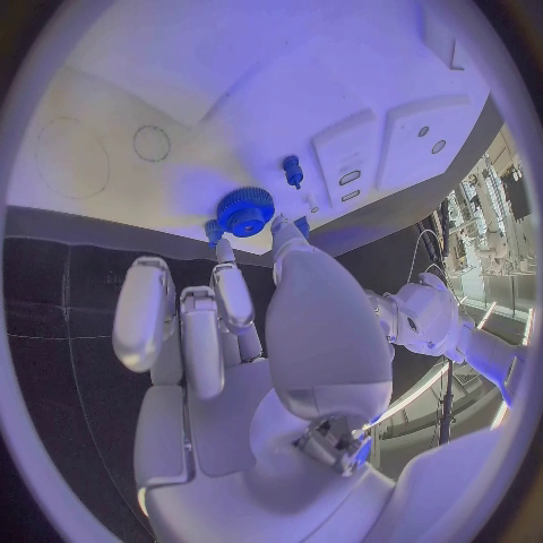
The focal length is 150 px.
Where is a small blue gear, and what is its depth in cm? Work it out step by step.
Position in the image: (243, 212)
Endpoints: (217, 212), (274, 212)
Span in pixels = 274 - 217 = 57 px
Physical span ≈ 5.7 cm
Depth = focal length × physical span / span in pixels = 150 × 5.7 / 57 = 15.0 cm
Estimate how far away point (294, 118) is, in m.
0.077
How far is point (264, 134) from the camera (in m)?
0.084
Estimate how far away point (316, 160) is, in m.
0.114
